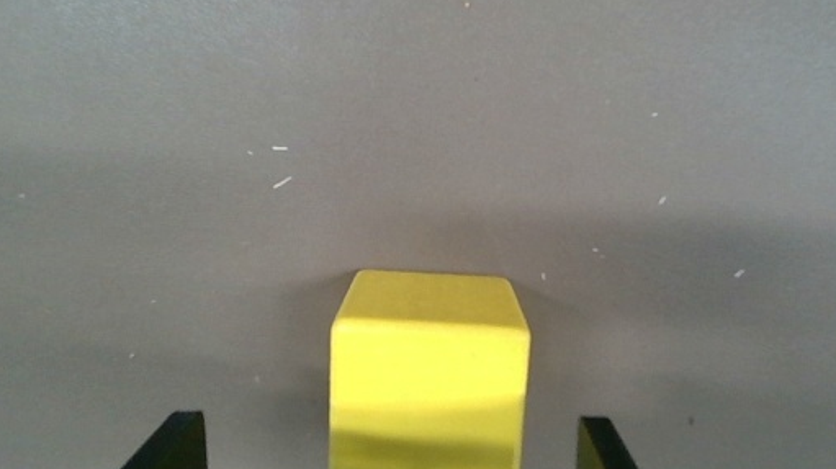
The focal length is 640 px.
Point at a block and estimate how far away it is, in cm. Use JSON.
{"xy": [431, 386], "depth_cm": 15.8}
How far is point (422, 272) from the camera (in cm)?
20.2
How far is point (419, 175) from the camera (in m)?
0.197
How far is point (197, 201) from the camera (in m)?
0.198
